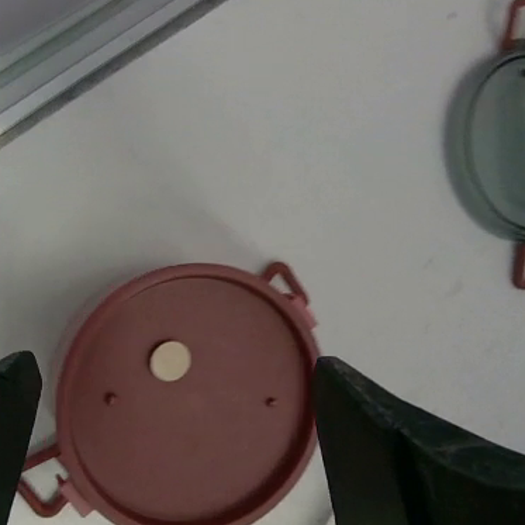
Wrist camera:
What's the fingertip-to-target distance if the target is the handle @ <511, 42> in inches? Number only.
16.2
